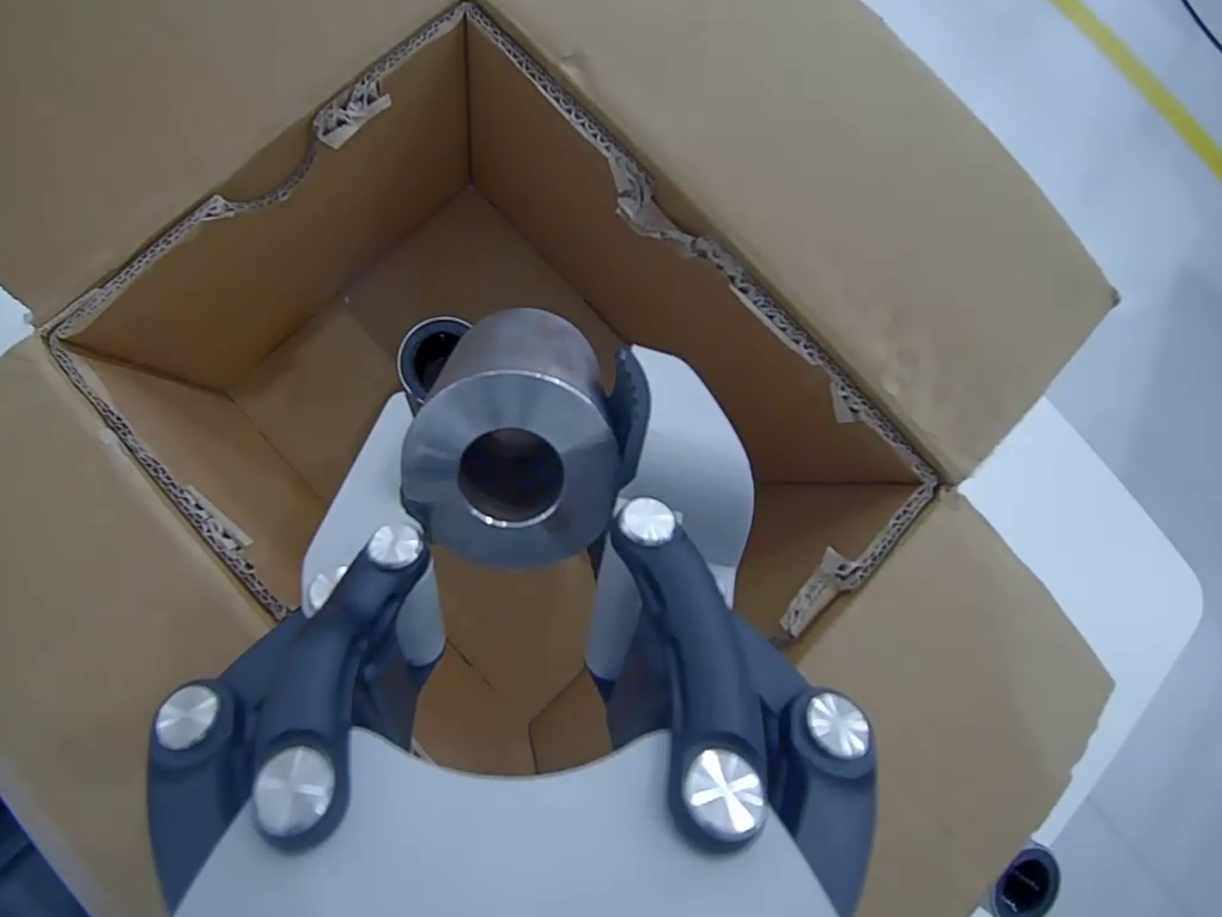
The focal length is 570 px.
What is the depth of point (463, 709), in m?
0.293
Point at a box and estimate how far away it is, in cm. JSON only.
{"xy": [184, 78], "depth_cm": 21.4}
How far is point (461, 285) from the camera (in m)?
0.384
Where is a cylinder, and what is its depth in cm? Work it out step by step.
Pixel: (509, 460)
Edges: (405, 438), (615, 438)
Size in pixels = 615 − 405 = 210 px
Real size ≈ 3.5 cm
Depth = focal length × real size ÷ size in pixels = 570 × 3.5 ÷ 210 = 9.5 cm
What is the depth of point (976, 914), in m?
0.352
